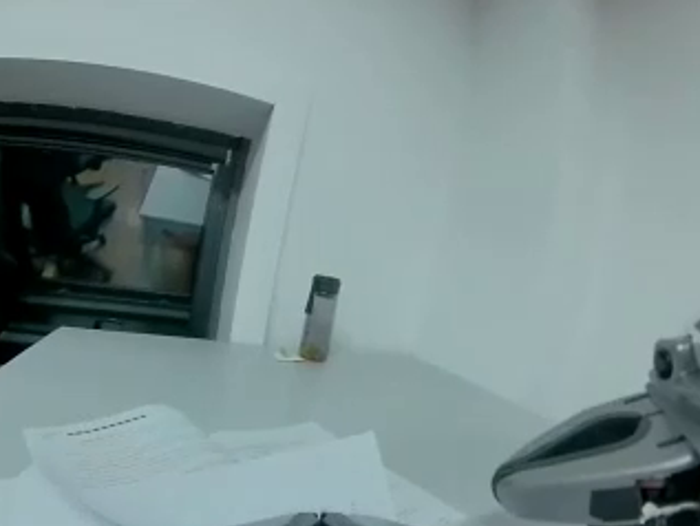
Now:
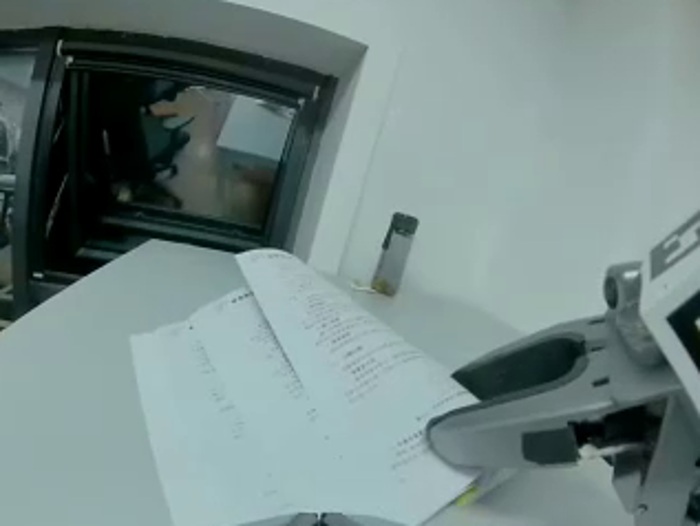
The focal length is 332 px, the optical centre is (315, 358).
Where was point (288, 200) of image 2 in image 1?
[209, 267]
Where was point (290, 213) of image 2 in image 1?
[212, 281]
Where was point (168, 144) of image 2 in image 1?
[92, 215]
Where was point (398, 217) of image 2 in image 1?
[319, 279]
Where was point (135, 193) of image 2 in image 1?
[61, 267]
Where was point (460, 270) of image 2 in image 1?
[392, 322]
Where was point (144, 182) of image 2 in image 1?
[70, 255]
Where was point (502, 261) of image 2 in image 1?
[434, 308]
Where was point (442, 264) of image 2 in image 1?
[373, 318]
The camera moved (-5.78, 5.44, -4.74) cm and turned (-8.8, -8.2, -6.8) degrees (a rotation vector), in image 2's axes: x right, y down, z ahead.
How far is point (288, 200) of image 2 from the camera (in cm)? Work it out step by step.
In image 1: (209, 267)
Lens distortion: too large to triangulate
Depth by eye ≈ 103.9 cm
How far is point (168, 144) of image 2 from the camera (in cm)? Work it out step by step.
In image 1: (92, 215)
Lens distortion: too large to triangulate
Depth by eye ≈ 130.9 cm
